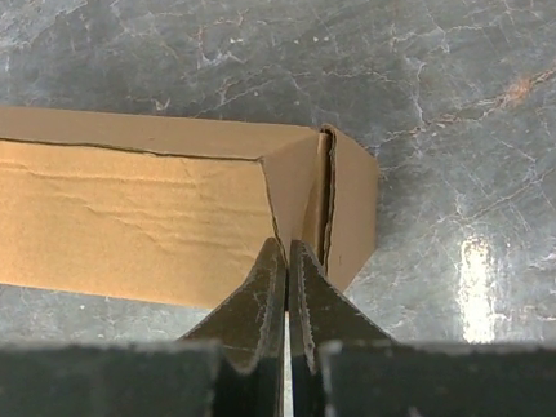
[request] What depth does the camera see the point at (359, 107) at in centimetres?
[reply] 33.2 centimetres from the camera.
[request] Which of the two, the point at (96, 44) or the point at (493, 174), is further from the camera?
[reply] The more distant is the point at (96, 44).
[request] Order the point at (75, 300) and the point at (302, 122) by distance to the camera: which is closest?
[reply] The point at (302, 122) is closer to the camera.
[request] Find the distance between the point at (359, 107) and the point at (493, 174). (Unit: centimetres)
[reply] Around 9.6 centimetres, point to point.
